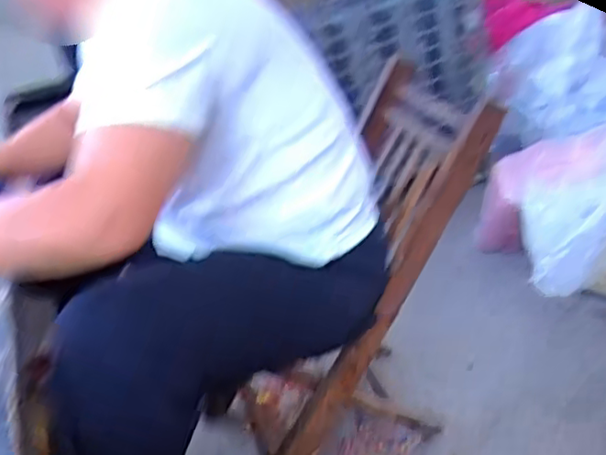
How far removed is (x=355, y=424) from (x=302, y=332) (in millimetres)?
361

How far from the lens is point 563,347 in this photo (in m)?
1.381

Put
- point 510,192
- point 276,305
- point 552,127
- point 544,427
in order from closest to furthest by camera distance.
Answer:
point 276,305 < point 544,427 < point 510,192 < point 552,127

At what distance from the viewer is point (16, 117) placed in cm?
213.2

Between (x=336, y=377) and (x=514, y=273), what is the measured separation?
31.36 inches

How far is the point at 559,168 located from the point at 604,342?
1.299ft

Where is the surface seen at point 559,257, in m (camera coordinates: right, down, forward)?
(0.527, 0.061, 1.326)

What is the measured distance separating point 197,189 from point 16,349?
0.314 meters

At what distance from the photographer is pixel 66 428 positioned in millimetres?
735

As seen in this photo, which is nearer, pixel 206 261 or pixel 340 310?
pixel 206 261

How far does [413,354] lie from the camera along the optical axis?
1376mm

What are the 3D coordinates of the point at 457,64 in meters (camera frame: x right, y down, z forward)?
(0.410, -0.431, 1.717)

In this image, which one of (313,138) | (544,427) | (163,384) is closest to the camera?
(163,384)

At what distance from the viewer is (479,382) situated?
1331 mm

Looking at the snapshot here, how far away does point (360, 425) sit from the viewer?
1.327 meters

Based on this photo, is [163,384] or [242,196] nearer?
[163,384]

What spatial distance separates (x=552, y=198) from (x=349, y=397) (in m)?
0.671

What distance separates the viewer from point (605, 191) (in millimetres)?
1349

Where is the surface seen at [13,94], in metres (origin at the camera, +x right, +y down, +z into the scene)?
(-0.891, -0.410, 2.038)

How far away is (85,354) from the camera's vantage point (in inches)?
28.41

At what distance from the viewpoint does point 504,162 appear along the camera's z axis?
1527 mm

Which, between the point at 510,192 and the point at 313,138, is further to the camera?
the point at 510,192

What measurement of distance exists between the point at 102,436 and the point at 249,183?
1.266 ft
